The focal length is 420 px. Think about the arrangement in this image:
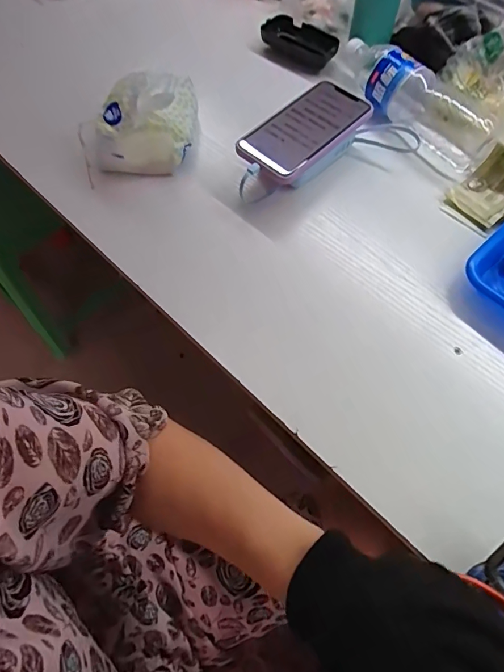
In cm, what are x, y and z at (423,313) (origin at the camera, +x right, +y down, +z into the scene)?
(17.1, -2.2, 42.0)

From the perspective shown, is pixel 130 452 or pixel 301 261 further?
pixel 301 261

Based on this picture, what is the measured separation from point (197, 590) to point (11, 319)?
1260 mm

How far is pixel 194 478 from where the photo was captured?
29.8 cm

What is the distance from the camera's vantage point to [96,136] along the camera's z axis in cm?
46.8

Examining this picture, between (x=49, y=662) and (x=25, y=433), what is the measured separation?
10.8cm

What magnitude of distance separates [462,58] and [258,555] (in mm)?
596

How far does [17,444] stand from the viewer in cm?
20.2

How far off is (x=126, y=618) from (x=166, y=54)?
812mm

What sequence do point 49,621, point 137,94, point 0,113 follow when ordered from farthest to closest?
point 0,113 > point 137,94 > point 49,621

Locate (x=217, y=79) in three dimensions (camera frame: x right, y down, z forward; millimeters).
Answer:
(-71, -522, 855)

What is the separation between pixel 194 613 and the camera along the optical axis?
430 mm

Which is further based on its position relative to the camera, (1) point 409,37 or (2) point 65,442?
(1) point 409,37

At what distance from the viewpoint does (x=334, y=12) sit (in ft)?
1.98

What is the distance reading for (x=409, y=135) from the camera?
0.52 metres

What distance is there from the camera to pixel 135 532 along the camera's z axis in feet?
1.52

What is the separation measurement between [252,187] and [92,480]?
1.155 feet

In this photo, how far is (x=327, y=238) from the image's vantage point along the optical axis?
463 mm

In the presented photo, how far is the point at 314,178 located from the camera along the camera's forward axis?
1.649 ft

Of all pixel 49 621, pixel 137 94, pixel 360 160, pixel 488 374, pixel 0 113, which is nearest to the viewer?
pixel 49 621

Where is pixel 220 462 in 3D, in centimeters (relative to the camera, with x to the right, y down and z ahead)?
(-2.3, 9.3, 30.8)

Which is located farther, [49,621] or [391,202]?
[391,202]

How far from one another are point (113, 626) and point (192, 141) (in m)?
0.52
